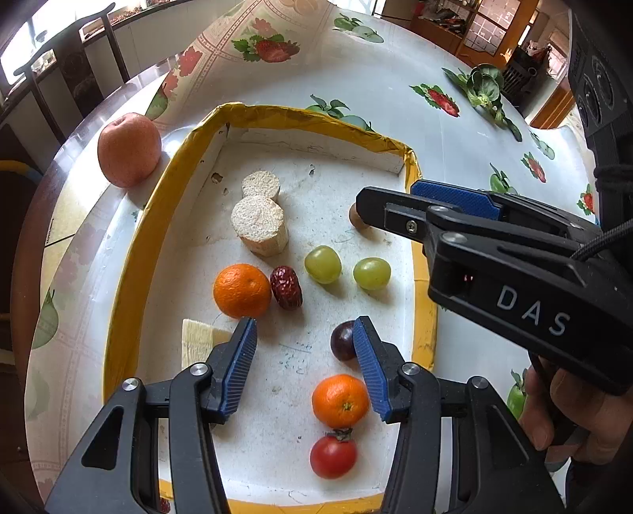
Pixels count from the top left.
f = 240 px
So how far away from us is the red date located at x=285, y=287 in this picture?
15.2 cm.
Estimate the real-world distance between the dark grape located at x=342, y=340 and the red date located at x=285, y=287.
Roughly 4.9 cm.
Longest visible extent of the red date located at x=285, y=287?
About 3.1 cm, I think.
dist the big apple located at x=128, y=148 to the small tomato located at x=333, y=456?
I get 27.6 cm.
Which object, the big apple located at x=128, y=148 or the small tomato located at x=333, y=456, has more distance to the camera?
The farther one is the big apple.
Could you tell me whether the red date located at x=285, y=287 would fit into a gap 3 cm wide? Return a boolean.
true
